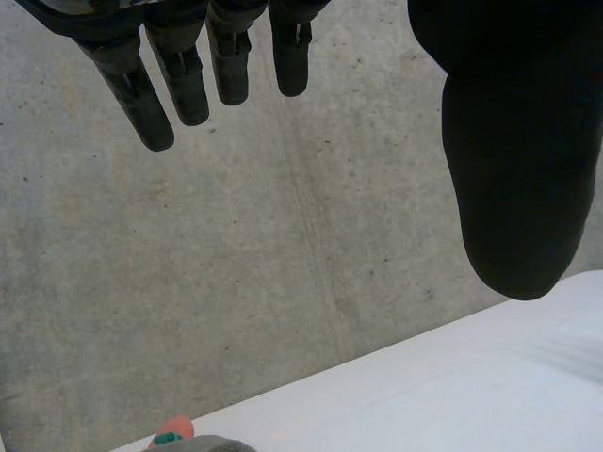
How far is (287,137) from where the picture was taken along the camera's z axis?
706mm

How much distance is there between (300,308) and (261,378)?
0.476 feet

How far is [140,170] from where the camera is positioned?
0.638 metres

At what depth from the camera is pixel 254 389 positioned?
26.58 inches

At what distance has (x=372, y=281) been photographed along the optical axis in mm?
741

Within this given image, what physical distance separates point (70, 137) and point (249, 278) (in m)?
0.385

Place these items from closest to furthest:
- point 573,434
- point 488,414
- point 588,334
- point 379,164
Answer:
point 573,434 → point 488,414 → point 588,334 → point 379,164

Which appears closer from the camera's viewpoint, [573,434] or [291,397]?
[573,434]

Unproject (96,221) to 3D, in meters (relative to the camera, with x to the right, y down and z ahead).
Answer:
(-0.346, -0.012, 0.618)

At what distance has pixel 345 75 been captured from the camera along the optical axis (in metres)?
0.738

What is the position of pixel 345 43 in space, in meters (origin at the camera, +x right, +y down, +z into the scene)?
(0.086, -0.373, 0.739)

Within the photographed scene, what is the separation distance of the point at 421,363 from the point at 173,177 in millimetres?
535

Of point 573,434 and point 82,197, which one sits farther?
point 82,197

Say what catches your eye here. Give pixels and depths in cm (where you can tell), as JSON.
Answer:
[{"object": "grey cloth", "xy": [203, 444]}, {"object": "concrete wall", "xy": [284, 263], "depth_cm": 69.7}]

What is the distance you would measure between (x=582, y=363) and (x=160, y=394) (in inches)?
25.49

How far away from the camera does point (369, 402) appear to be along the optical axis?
21.29 inches

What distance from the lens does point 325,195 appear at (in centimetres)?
72.2

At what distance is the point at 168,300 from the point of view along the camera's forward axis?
64.3 centimetres
